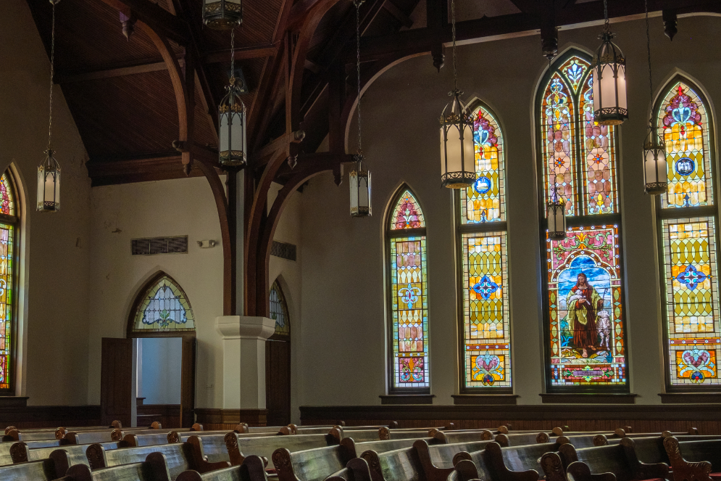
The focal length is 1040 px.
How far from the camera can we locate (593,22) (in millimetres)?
13741

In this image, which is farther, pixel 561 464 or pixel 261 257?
pixel 261 257

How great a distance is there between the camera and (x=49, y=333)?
47.1ft

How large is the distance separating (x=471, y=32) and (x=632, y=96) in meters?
2.54

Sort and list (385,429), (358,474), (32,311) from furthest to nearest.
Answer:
1. (32,311)
2. (385,429)
3. (358,474)

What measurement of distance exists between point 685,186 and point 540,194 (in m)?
1.92

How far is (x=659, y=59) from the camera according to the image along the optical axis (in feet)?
47.4

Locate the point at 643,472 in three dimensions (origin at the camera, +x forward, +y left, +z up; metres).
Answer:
(8.61, -2.27, -1.87)

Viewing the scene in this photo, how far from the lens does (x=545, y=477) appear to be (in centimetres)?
623

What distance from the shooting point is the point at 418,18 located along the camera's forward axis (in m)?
15.6

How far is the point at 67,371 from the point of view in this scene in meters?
14.6

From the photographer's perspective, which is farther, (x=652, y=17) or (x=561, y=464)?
(x=652, y=17)

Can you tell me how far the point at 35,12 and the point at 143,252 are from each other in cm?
373

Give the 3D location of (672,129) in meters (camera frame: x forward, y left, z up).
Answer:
(14.49, -4.23, 1.51)

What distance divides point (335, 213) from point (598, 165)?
3.92 m

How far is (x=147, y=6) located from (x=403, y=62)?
4917 millimetres

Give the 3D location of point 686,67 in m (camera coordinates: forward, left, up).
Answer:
(14.31, -4.36, 2.32)

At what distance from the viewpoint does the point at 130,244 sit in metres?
15.1

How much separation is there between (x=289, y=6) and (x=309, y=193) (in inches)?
173

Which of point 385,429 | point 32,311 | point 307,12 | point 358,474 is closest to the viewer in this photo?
point 358,474

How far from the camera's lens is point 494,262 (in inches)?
597

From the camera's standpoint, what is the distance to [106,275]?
49.8 feet

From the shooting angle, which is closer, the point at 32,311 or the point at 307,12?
the point at 307,12
